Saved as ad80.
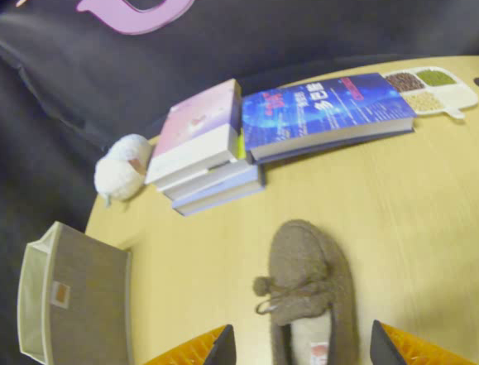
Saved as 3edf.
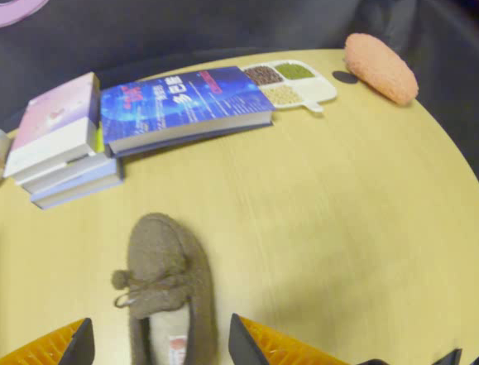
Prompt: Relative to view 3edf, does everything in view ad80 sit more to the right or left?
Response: right

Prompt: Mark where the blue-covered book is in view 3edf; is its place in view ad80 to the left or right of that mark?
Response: right

